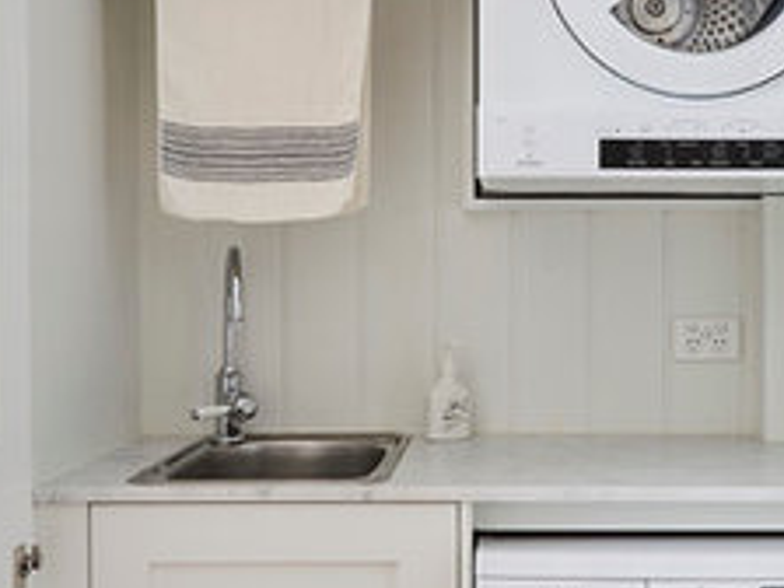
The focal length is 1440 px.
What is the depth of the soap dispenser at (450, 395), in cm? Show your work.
Opposite edges: (450, 347), (450, 442)
Real size ≈ 16.4 cm
Size in the image = 442 - 347 = 95 px
Depth = focal length · real size / size in the image = 1440 · 16.4 / 95 = 248.6 cm
